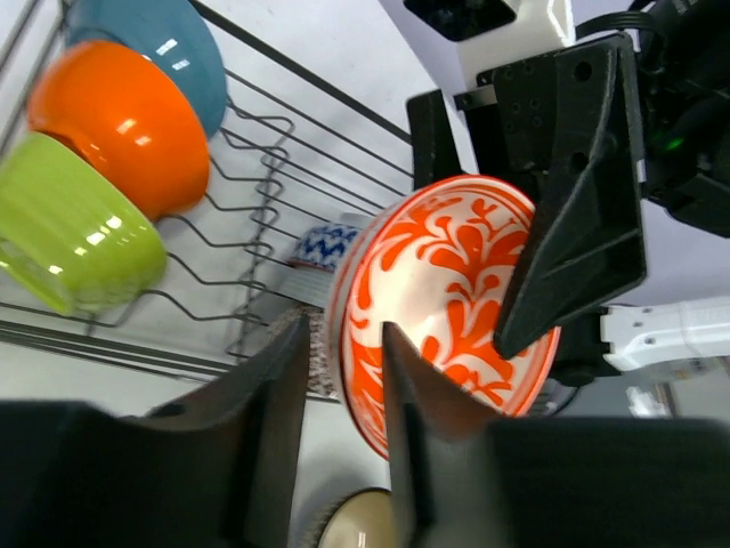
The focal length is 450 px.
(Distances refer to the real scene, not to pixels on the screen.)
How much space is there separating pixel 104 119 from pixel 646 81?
28.5 centimetres

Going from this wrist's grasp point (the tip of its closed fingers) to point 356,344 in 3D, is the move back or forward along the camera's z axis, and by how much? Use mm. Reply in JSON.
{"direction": "forward", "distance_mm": 21}

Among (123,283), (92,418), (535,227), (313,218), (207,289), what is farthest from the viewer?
(313,218)

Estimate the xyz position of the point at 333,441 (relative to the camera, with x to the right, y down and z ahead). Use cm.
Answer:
(-2.8, 15.6, 42.4)

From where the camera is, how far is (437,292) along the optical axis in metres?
0.20

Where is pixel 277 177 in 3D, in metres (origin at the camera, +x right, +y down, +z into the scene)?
(-0.087, -0.101, 0.456)

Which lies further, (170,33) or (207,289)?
(207,289)

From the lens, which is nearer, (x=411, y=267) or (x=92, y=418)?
(x=92, y=418)

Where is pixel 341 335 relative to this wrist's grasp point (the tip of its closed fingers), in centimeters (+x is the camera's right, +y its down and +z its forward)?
(-0.1, 0.2, 0.1)

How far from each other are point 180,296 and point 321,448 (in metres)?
0.19

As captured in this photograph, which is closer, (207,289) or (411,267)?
(411,267)

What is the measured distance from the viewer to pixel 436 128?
226 mm

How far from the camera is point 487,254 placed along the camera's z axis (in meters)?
0.20

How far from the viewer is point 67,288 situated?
0.23 meters

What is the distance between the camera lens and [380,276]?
179mm

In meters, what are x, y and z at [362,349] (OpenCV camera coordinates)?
(0.000, 0.029, 0.175)

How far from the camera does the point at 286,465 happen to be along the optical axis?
107 mm

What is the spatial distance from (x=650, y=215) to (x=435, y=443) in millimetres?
804

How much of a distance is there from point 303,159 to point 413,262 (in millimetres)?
330

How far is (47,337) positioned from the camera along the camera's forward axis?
30.3cm

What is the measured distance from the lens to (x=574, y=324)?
0.52 m

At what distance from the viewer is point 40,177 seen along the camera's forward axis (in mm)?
218

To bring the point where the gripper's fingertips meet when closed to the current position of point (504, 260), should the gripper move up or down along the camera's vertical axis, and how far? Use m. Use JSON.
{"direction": "up", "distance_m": 0.025}

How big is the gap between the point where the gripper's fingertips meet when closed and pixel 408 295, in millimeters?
52

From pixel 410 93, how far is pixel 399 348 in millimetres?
600

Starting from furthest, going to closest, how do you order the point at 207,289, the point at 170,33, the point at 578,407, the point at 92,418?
the point at 578,407 → the point at 207,289 → the point at 170,33 → the point at 92,418

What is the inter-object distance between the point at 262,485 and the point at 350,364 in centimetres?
8.1
